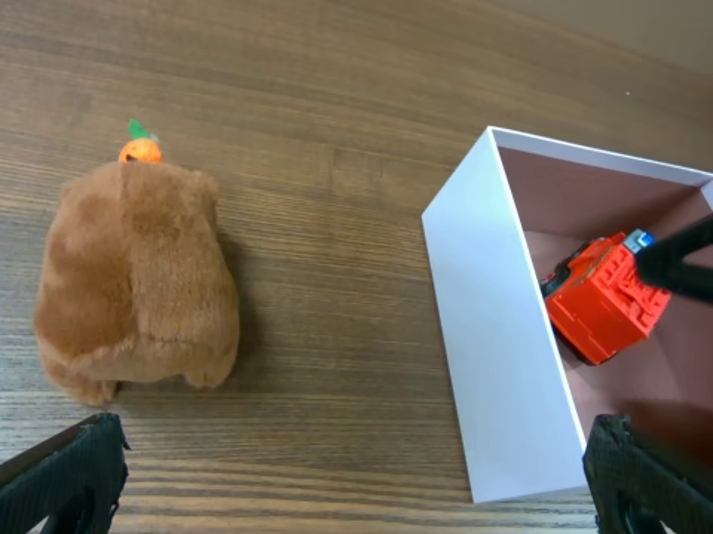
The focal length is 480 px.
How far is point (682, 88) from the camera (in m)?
0.594
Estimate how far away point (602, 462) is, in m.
0.090
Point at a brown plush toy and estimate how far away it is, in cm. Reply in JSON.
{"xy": [137, 306], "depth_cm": 17.7}
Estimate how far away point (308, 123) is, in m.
0.355
